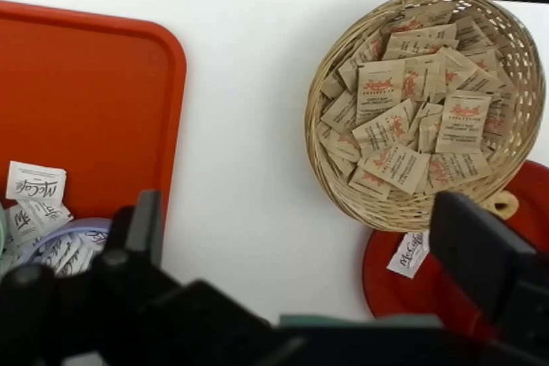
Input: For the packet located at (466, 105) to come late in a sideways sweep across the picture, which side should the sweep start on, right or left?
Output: left
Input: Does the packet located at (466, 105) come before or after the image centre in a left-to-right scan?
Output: after
